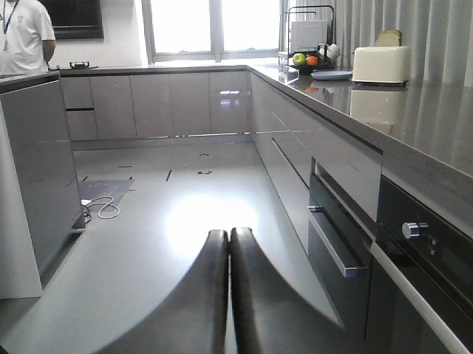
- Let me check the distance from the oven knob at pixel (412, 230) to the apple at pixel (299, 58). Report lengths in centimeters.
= 175.1
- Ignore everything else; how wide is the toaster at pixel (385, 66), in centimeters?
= 15.0
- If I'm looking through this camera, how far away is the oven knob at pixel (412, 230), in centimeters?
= 69.2
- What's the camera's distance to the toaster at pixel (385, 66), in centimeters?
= 152.3
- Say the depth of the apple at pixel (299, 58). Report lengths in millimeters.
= 2265
